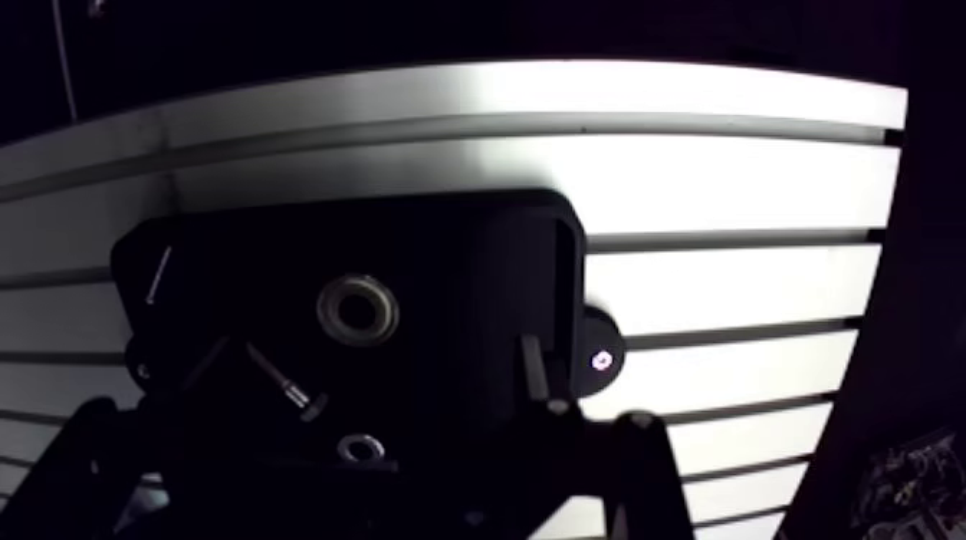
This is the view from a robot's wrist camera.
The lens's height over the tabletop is 20.4 cm.
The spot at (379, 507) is 14.2 cm above the tabletop.
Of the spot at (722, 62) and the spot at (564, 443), the spot at (564, 443) is higher.
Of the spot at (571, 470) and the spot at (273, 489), the spot at (571, 470) is lower.
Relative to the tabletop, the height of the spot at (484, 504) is 13.8 cm.
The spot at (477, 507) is 13.9 cm above the tabletop.
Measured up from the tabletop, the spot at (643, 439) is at 12.0 cm.
